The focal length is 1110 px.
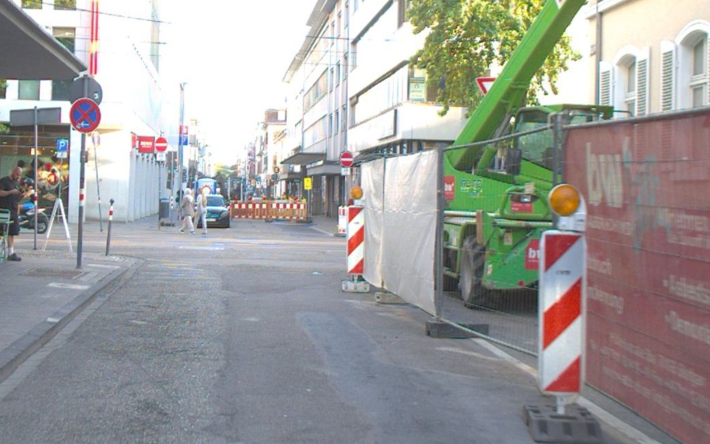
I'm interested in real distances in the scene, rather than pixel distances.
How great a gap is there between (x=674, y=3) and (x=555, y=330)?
12.0 metres

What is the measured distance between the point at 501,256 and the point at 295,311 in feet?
9.68

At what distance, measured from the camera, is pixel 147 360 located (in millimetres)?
9887

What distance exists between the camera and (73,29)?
4308 cm

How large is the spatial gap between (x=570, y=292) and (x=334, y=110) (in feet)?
214

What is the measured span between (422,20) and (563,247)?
3235cm

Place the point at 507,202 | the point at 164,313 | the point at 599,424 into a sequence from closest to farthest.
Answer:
the point at 599,424 → the point at 164,313 → the point at 507,202

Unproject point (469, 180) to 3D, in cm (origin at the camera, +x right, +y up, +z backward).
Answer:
(185, 65, -1821)

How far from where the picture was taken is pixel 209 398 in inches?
319

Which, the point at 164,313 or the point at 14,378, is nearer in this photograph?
the point at 14,378

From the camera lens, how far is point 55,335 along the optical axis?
11.3m

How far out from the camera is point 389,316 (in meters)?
13.8

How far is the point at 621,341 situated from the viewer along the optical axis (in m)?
7.63

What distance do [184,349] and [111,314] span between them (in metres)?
3.28

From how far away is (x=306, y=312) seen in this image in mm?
13990

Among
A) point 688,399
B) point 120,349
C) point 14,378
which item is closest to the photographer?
point 688,399

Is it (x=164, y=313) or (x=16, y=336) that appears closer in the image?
(x=16, y=336)

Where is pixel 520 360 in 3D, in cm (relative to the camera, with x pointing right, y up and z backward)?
(154, -123, -1058)

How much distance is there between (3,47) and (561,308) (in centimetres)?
1242

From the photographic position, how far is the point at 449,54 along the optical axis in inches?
1591

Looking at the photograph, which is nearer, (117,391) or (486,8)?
(117,391)

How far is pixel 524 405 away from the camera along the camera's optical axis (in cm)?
798

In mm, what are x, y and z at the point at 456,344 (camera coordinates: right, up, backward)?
(1017, -1178, -11435)
